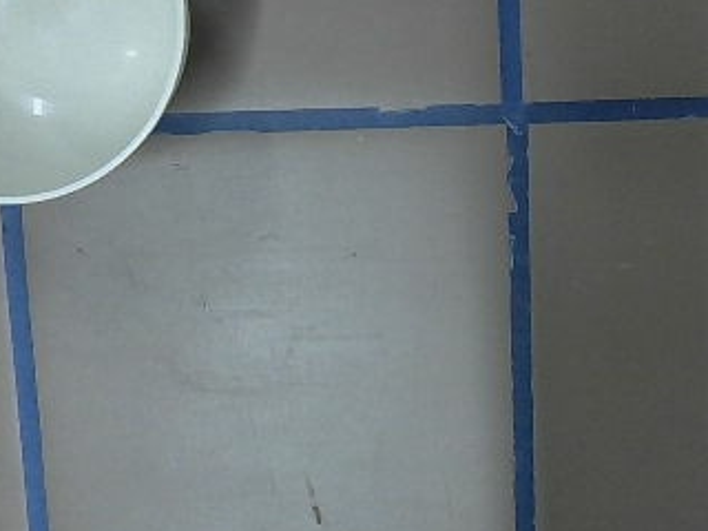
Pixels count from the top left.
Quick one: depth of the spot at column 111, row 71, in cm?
49.1 cm.

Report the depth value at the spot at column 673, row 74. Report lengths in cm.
46.4 cm.

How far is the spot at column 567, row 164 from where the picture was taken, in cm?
47.9 cm.

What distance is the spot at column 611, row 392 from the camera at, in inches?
19.8 in.

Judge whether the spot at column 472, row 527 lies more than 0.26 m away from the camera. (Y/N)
Y.

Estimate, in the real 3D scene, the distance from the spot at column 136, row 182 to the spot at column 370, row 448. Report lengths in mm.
172 mm.

